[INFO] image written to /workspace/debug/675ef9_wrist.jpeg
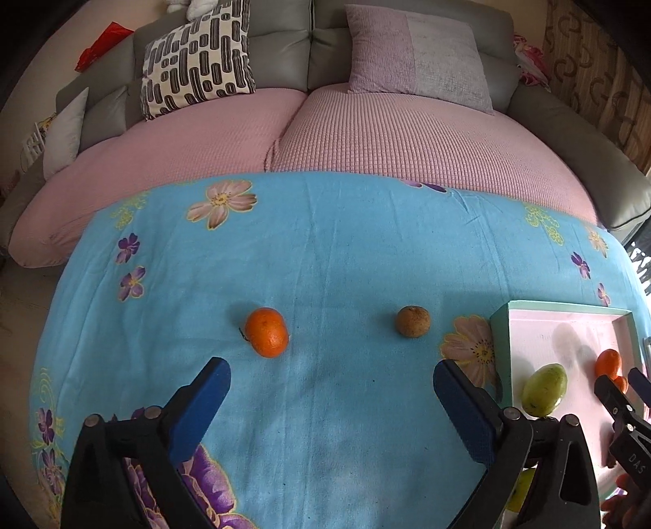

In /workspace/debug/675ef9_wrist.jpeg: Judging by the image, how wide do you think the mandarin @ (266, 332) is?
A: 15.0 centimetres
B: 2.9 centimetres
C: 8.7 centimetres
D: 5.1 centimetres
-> B
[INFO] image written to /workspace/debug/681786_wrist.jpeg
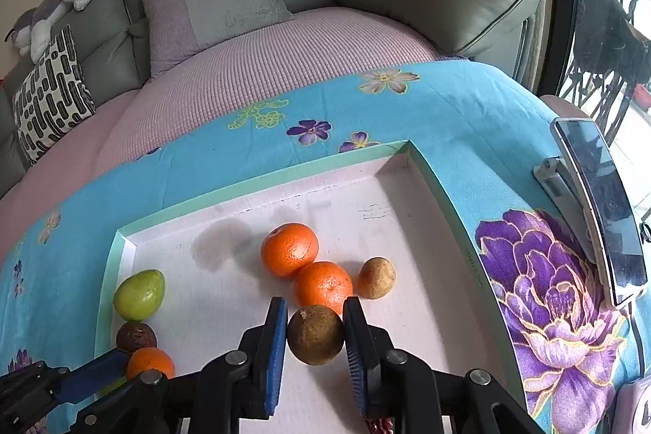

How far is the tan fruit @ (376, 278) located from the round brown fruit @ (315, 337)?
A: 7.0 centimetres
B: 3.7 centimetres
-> A
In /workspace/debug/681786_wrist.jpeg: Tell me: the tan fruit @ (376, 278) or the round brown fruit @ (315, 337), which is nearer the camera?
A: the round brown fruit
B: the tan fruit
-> A
